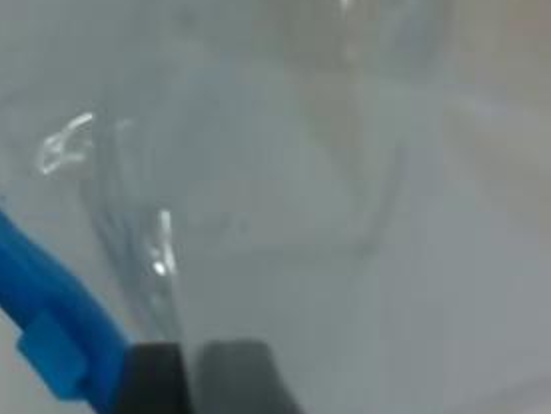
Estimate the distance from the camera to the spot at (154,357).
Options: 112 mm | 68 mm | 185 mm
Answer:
112 mm
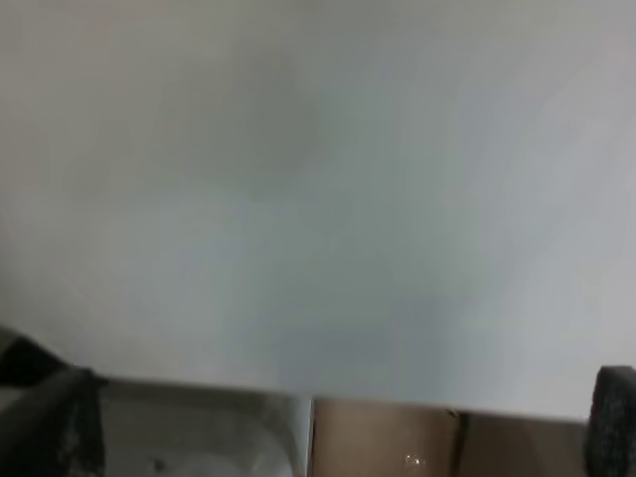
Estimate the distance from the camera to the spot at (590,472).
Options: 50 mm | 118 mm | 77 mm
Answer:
118 mm
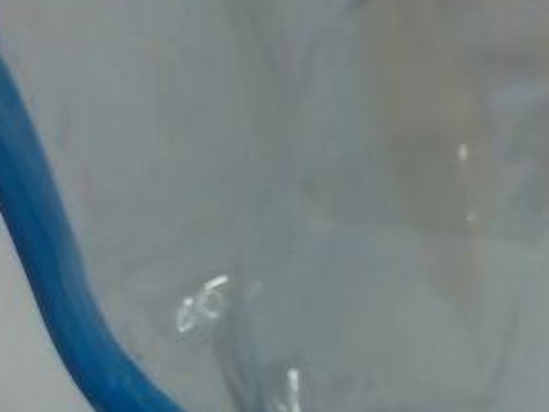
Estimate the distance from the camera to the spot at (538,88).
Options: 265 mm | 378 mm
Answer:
265 mm
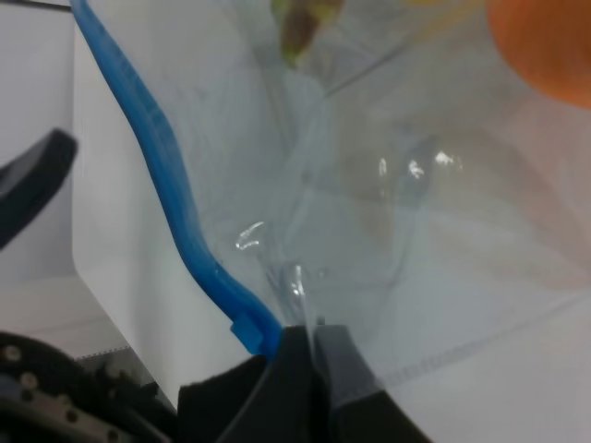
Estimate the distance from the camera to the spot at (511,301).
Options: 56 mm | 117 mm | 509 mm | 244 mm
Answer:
244 mm
